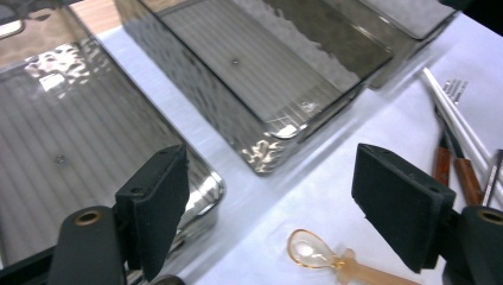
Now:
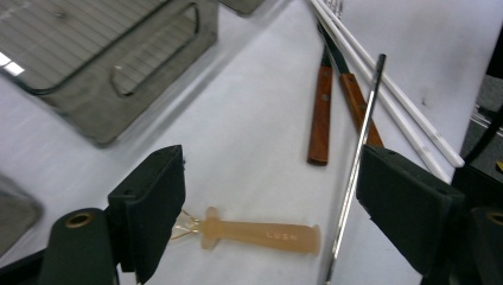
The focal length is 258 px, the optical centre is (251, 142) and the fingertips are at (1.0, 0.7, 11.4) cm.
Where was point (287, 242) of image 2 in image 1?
out of view
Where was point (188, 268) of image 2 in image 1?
out of view
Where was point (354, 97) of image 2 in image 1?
[470, 182]
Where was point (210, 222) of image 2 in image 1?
[350, 262]
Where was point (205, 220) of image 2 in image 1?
[344, 259]
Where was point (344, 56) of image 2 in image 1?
[459, 141]
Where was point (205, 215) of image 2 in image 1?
[344, 254]
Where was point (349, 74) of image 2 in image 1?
[465, 159]
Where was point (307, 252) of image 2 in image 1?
out of view
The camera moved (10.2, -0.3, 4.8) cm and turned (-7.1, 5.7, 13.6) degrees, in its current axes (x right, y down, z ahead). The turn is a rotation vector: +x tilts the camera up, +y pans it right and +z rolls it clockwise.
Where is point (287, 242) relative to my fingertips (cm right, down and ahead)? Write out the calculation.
Match in image 1: out of view, so can't triangulate
Depth ≈ 17.1 cm
Right of the camera = (x - centre x) · depth / focal length = (287 - 251) · 17.1 / 258 = 2.4 cm
Down from the camera = (y - centre y) · depth / focal length = (242 - 142) · 17.1 / 258 = 6.6 cm
From the fingertips = (right, down, depth) - fingertips = (2.4, 6.6, 17.1) - (1.0, 0.7, 11.4) = (1.4, 5.9, 5.7) cm
If I closed now, would that point be between the fingertips? no
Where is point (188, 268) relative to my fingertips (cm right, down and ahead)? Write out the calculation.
Match in image 1: out of view, so can't triangulate
Depth ≈ 17.0 cm
Right of the camera = (x - centre x) · depth / focal length = (188 - 251) · 17.0 / 258 = -4.2 cm
Down from the camera = (y - centre y) · depth / focal length = (268 - 142) · 17.0 / 258 = 8.3 cm
From the fingertips = (right, down, depth) - fingertips = (-4.2, 8.3, 17.0) - (1.0, 0.7, 11.4) = (-5.2, 7.6, 5.6) cm
If I closed now, would that point be between the fingertips? no
